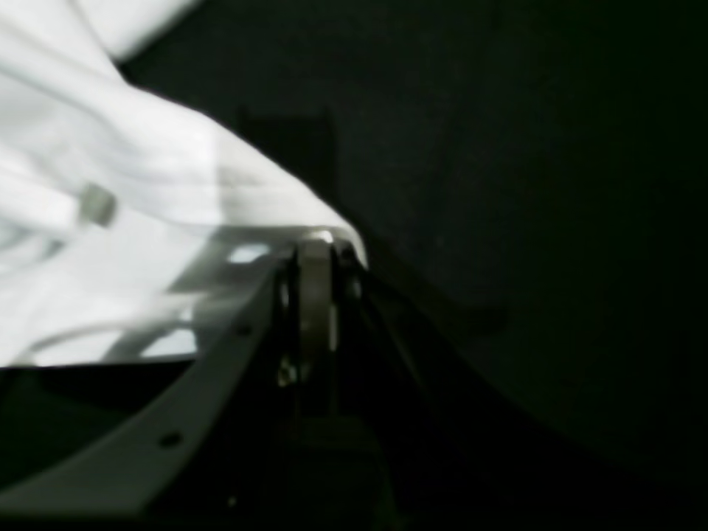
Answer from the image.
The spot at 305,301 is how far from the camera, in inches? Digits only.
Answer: 3.7
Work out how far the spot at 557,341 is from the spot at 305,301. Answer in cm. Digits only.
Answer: 16.5
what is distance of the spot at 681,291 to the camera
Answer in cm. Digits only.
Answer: 24.1
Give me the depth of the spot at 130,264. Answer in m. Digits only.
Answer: 0.114
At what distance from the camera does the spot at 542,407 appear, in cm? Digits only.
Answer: 21.1
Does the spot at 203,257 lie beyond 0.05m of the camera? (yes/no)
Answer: yes
